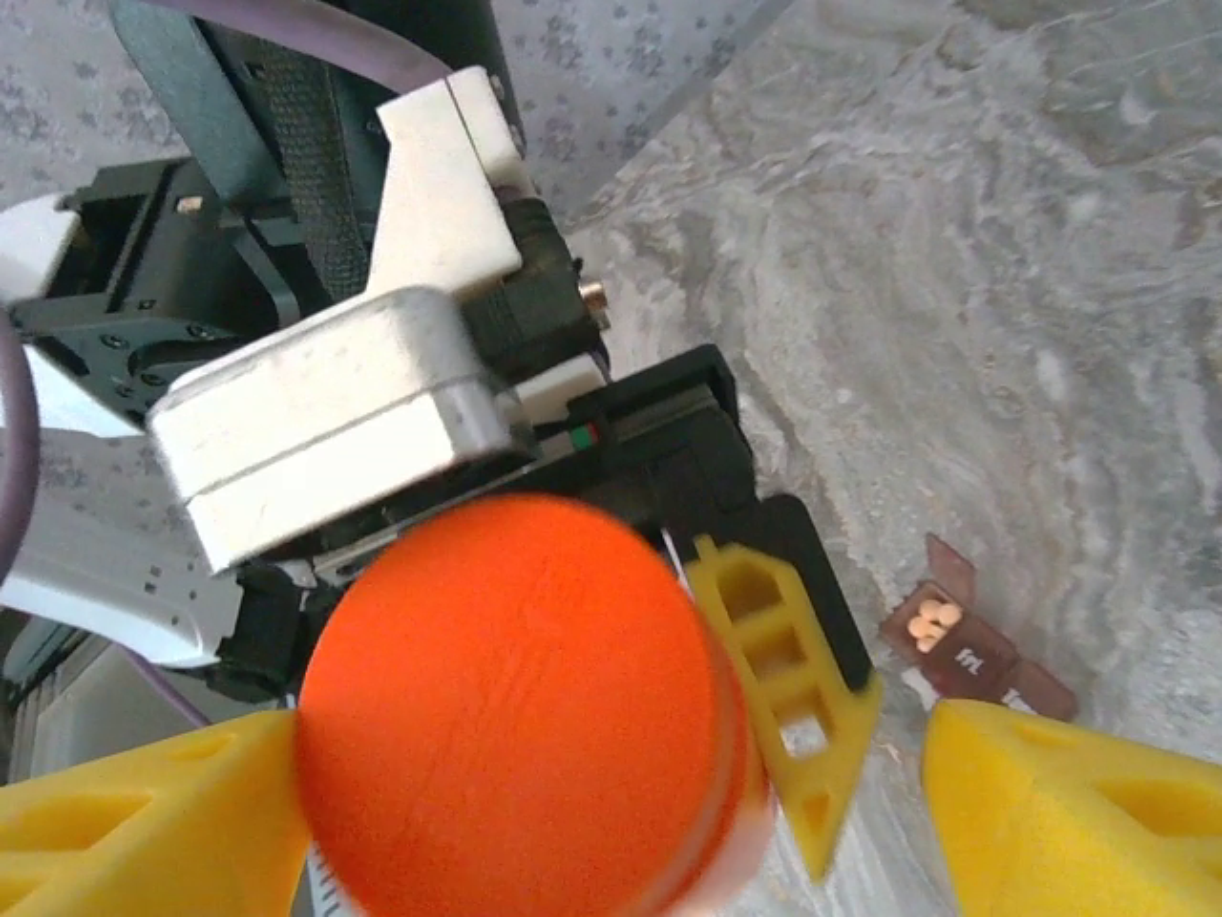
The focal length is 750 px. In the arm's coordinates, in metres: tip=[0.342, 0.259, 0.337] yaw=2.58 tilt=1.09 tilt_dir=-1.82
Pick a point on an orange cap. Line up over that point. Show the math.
Orange cap: at (524, 740)
Where the gripper would land: (622, 741)
Offset right in the image ~ -0.001 m
Offset up in the image ~ -0.003 m
Image right, in the arm's axes = (cos(yaw), sin(yaw)) = (cos(2.58), sin(2.58)) = (-0.846, 0.533)
Image up, in the arm's axes = (-sin(yaw), cos(yaw)) = (-0.533, -0.846)
Move = offset right * image right + offset up * image up = -0.001 * (-0.846, 0.533) + (-0.003) * (-0.533, -0.846) = (0.002, 0.002) m
Target = tip + move = (0.342, 0.259) + (0.002, 0.002) = (0.344, 0.261) m
Distance to move = sqrt(0.002**2 + 0.002**2) = 0.003 m
Lined up already (within 0.02 m)? 0.003 < 0.02, so yes
